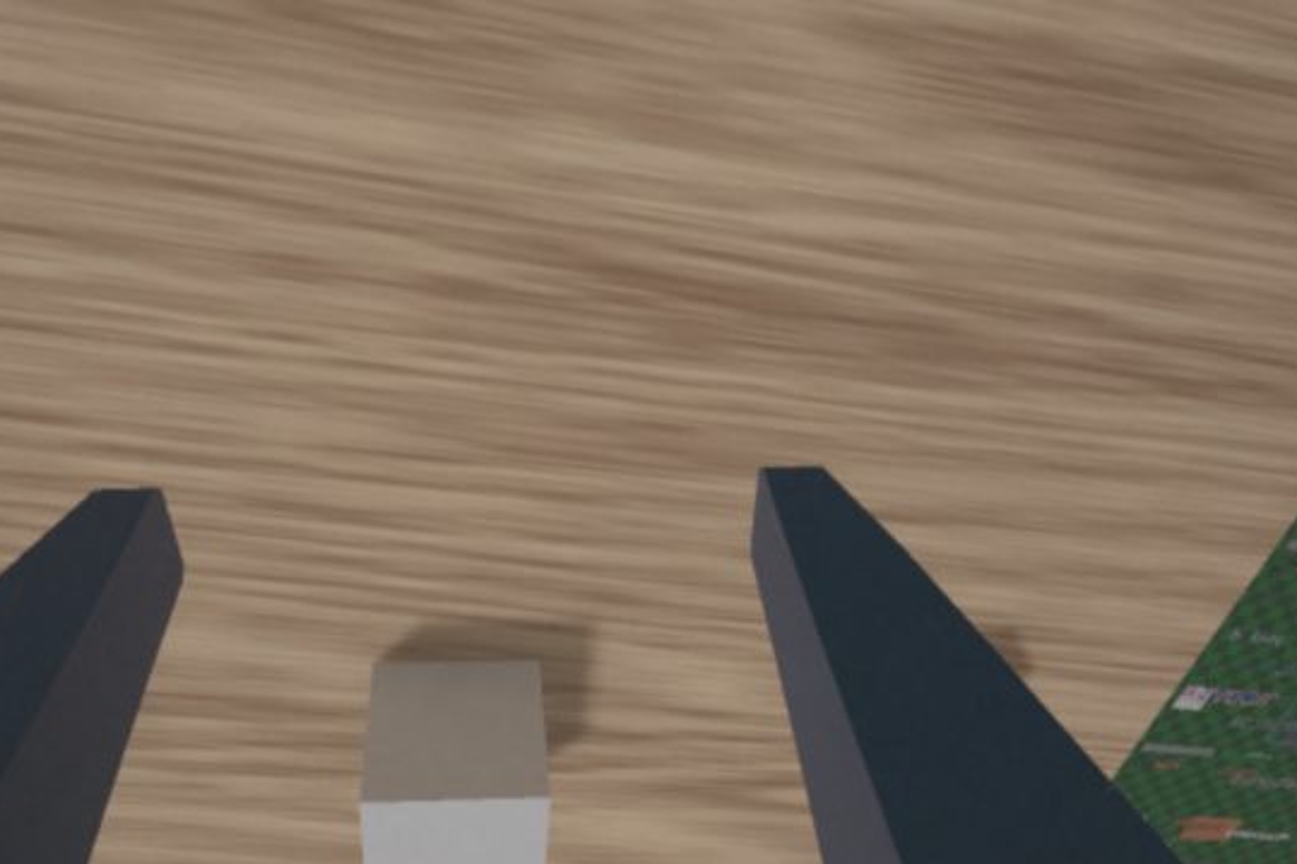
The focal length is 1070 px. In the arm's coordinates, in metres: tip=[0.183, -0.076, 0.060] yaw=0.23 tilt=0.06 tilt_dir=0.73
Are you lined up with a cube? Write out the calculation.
Cube: at (455, 766)
Where the gripper would land: (463, 146)
Error right in the picture ≈ -0.013 m
Error up in the picture ≈ -0.158 m
Picture right, in the arm's axes = (cos(yaw), sin(yaw)) = (cos(0.23), sin(0.23)) = (0.974, 0.228)
Picture up, in the arm's axes = (-sin(yaw), cos(yaw)) = (-0.228, 0.974)
Move = error right * picture right + error up * picture up = -0.013 * (0.974, 0.228) + (-0.158) * (-0.228, 0.974) = (0.023, -0.157) m
New position = tip + move = (0.183, -0.076) + (0.023, -0.157) = (0.206, -0.233) m
Distance to move = sqrt(0.023^2 + (-0.157)^2) = 0.159 m
Lined up (within 0.02 m)? 0.159 >= 0.02, so no
